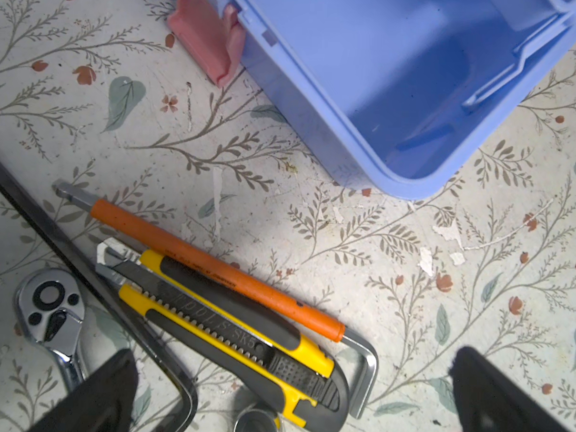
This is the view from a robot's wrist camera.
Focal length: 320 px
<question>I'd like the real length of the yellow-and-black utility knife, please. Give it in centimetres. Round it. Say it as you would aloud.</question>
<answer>sixteen centimetres</answer>
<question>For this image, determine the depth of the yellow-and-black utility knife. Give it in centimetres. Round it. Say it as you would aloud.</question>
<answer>eighteen centimetres</answer>
